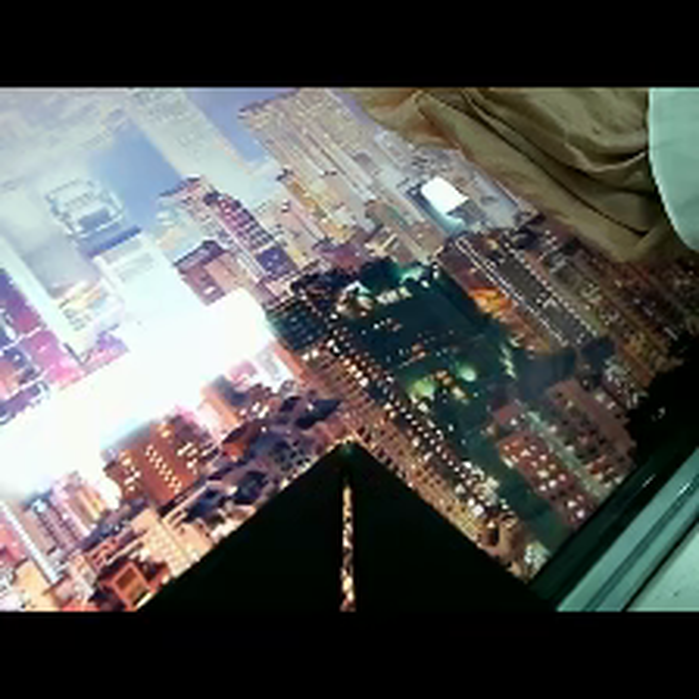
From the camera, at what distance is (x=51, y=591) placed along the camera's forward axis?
0.467 meters

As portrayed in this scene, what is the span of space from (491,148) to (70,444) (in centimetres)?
46.2

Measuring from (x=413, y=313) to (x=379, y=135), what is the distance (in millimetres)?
190

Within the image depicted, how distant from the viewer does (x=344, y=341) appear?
59.6 cm

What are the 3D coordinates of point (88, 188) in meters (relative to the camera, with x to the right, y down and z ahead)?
(-0.192, -0.140, 0.605)

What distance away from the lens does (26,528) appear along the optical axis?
1.610 feet

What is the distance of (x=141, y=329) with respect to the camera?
56.4 centimetres

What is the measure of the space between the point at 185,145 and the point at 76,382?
0.237m

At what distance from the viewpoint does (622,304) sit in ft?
2.226

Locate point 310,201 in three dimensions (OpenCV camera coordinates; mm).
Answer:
(-14, -139, 649)

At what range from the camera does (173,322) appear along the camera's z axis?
1.875 ft

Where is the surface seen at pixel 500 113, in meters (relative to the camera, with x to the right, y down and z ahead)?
(0.163, -0.231, 0.698)

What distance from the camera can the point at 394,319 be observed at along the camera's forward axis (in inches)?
24.23

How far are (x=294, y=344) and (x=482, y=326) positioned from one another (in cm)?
16.4

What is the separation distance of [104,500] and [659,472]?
17.00 inches

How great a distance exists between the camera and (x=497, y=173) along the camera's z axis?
0.704 metres

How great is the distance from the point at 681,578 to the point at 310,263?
1.235 ft

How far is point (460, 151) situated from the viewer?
0.714 meters
